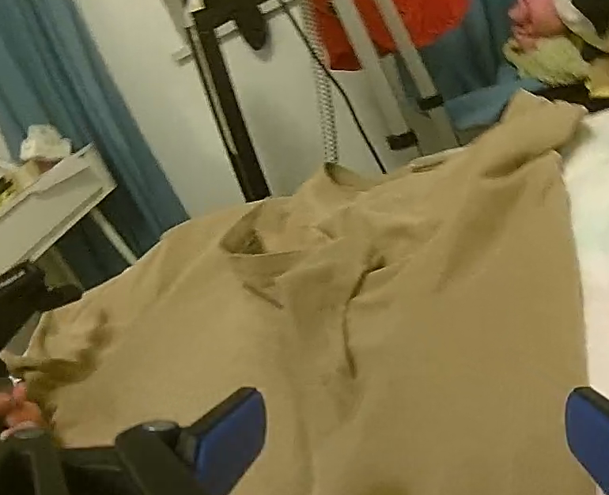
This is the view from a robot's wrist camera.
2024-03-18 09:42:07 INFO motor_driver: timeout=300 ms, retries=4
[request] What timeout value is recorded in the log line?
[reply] The recorded timeout is 300 ms.
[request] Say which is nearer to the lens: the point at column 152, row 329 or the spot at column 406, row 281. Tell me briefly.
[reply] That would be the spot at column 406, row 281.
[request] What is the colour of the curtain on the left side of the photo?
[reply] Blue
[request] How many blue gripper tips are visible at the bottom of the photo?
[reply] There are two blue gripper tips visible.
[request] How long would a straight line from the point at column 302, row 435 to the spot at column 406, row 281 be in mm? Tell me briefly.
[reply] It comes to 115mm.
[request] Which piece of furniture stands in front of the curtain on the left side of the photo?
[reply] A white table or desk
